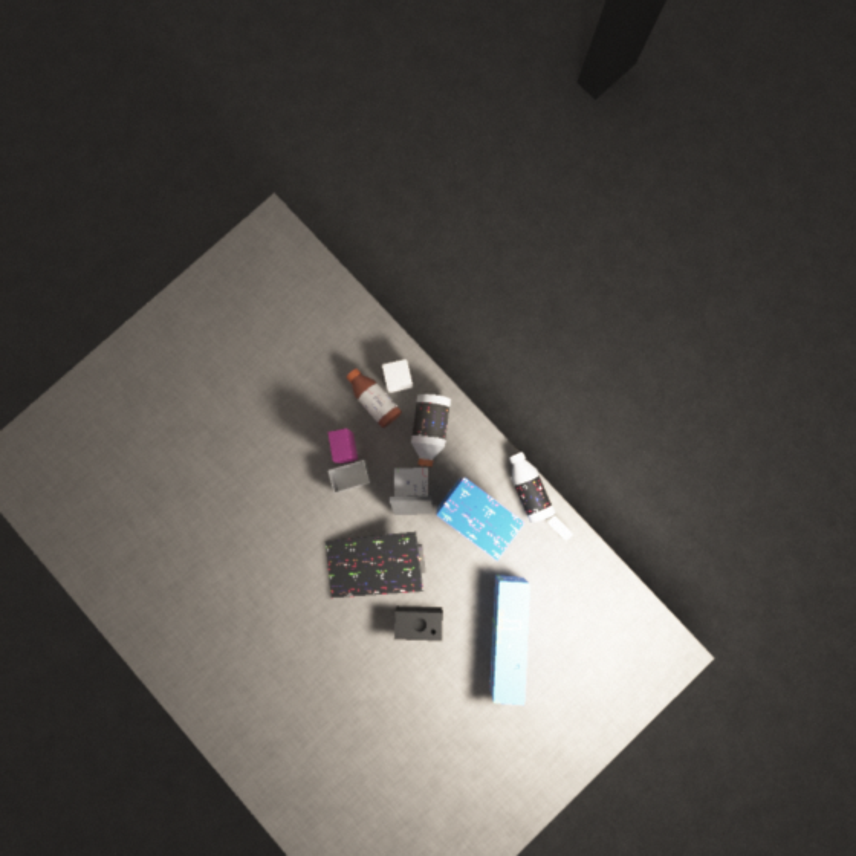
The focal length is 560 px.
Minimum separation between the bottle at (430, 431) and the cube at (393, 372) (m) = 0.026
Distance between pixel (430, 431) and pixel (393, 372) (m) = 0.148
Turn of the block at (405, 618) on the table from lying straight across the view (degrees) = 2
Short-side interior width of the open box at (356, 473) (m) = 0.045
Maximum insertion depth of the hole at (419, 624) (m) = 0.012
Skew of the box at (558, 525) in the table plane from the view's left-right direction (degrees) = 46
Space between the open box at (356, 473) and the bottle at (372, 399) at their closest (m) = 0.077
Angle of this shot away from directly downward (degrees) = 6
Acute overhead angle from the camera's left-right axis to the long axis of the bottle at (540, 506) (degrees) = 67
